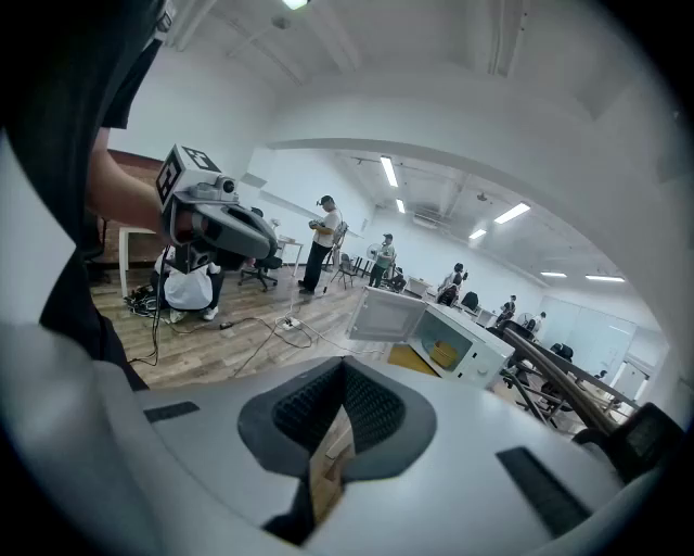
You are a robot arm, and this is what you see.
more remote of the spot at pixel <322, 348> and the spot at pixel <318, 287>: The spot at pixel <318, 287>
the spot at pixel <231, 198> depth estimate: 0.19 metres
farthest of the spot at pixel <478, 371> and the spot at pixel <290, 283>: The spot at pixel <290, 283>
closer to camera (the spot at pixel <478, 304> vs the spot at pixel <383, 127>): The spot at pixel <383, 127>
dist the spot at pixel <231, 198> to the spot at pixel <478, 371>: 0.84 metres
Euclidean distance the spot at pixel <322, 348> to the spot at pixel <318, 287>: 1.90 metres
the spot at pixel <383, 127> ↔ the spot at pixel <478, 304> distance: 6.66 metres
